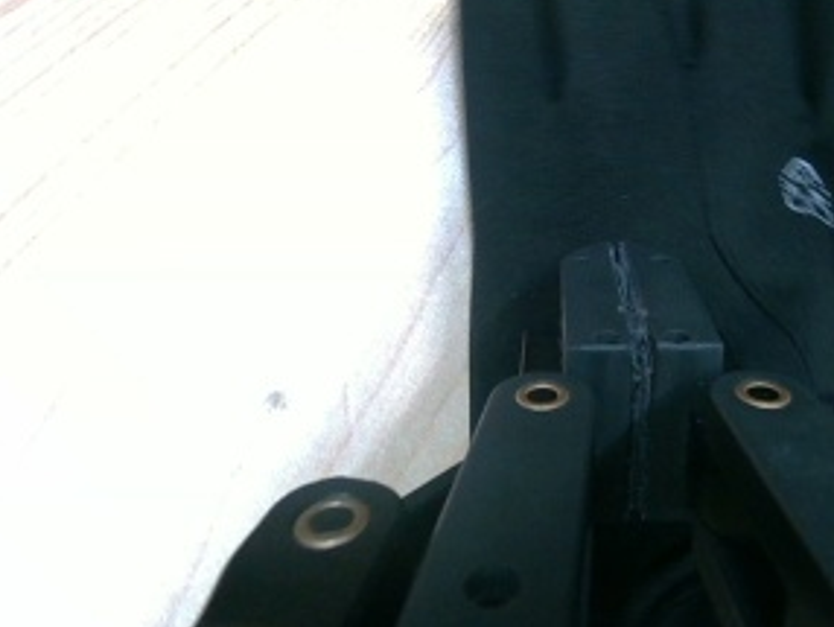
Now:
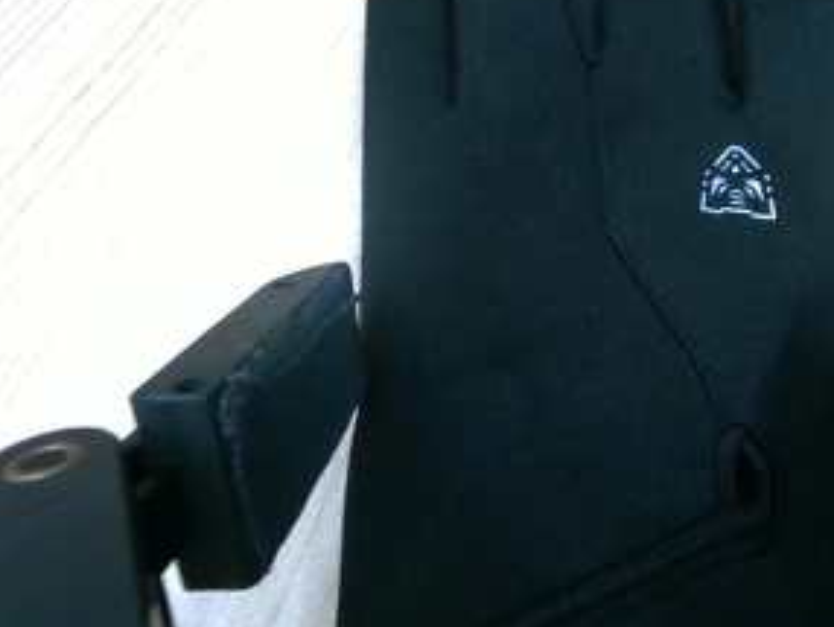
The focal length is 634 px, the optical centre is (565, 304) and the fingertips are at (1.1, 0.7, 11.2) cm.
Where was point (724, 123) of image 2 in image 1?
[803, 135]
